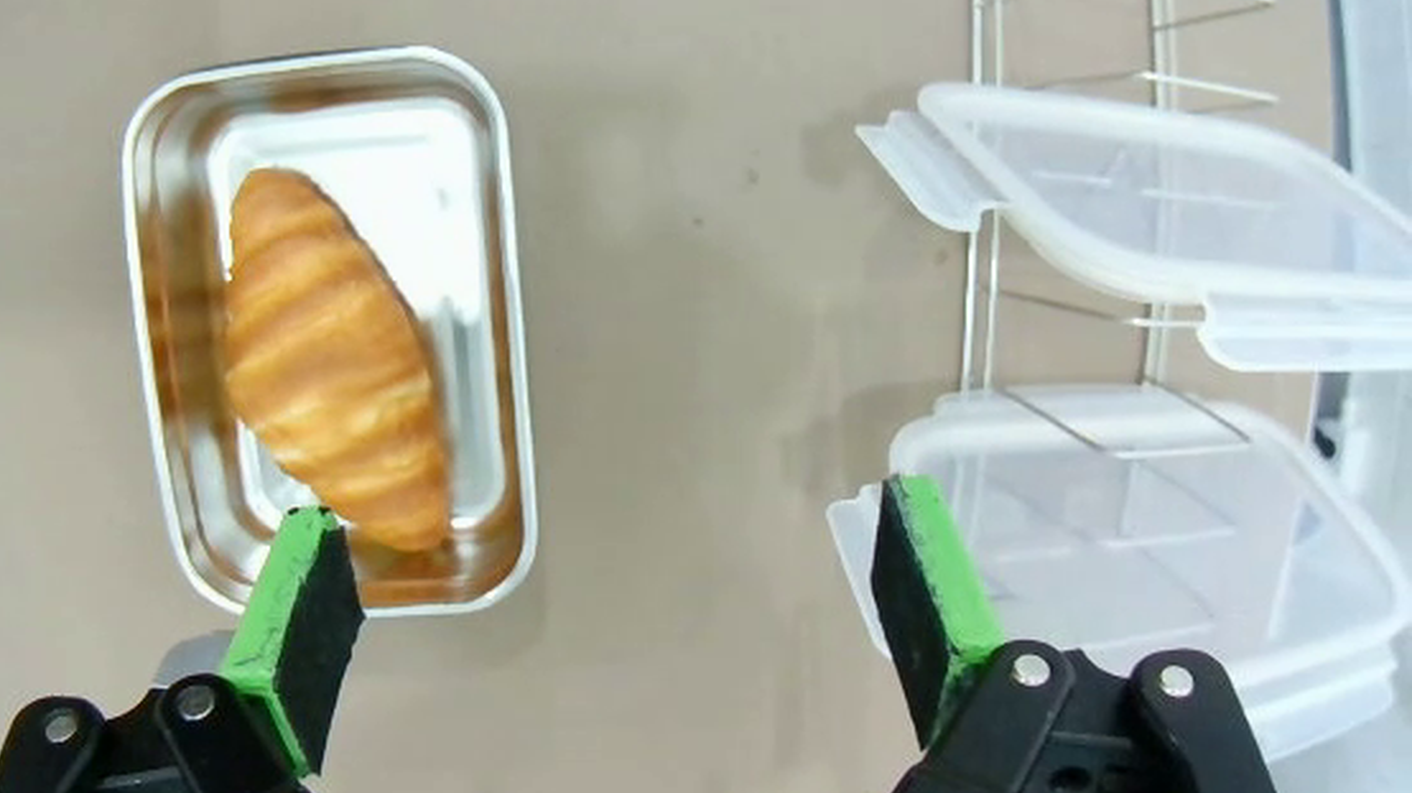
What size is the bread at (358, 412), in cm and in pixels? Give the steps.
True size ≈ 13.6 cm
Edges: (233, 225), (442, 539)
Size in pixels = √((442 - 233)² + (539 - 225)²) = 377 px
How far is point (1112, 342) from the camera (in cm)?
35.4
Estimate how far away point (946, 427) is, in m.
0.309
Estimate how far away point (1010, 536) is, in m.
0.276
